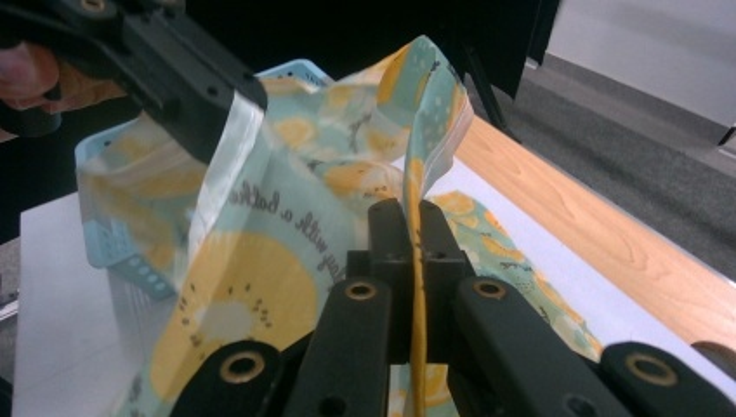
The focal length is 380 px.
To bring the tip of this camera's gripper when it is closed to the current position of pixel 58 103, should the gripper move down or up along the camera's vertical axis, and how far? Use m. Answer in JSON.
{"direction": "up", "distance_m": 0.051}

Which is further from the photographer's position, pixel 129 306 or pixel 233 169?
pixel 129 306

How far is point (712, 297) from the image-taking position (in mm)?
347

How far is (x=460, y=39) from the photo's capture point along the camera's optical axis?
142.0 centimetres

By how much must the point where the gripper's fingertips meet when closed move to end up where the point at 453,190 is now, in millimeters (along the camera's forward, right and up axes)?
(321, 91, 27)

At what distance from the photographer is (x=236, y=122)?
0.10 m

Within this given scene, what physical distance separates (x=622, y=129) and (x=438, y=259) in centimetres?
167.6

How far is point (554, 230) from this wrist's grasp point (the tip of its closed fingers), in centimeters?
35.9

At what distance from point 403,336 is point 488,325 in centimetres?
2.2

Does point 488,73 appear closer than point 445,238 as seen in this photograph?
No

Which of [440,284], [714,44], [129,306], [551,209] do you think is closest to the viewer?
[440,284]

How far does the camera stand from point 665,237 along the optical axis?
110.5cm

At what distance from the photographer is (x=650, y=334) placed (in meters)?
0.30

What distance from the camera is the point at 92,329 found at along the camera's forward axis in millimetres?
362

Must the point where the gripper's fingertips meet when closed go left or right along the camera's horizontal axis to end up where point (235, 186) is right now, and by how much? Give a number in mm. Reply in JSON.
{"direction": "left", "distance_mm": 38}

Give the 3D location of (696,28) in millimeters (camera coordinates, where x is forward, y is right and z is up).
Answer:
(1232, 1082, 588)

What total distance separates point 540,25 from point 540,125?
504 millimetres

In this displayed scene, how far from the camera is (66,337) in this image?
1.174ft

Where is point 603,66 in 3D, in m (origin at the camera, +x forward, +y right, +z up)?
(1.539, 0.971, 0.580)

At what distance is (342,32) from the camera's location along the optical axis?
118.7 cm

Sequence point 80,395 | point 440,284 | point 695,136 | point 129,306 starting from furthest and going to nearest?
point 695,136 → point 129,306 → point 80,395 → point 440,284

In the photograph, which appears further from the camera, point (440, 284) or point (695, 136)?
point (695, 136)

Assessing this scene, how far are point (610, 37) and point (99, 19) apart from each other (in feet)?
5.95

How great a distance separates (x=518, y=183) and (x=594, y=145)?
45.46 inches

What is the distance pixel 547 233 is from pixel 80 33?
1.252 feet

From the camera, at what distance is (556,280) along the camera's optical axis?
0.34 metres

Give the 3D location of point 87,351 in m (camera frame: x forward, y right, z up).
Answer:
(0.347, -0.259, -0.134)
